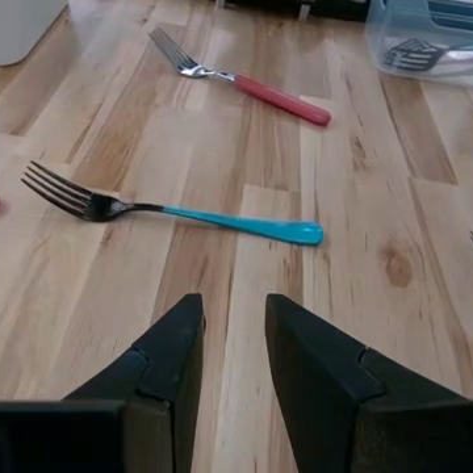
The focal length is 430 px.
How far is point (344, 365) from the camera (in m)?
0.068
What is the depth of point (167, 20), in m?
0.497
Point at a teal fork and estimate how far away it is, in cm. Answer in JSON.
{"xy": [96, 208], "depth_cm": 28.6}
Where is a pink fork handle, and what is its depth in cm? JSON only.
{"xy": [309, 112], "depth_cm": 38.1}
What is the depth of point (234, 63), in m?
0.443
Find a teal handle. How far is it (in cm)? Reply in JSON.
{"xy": [294, 231], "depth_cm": 28.9}
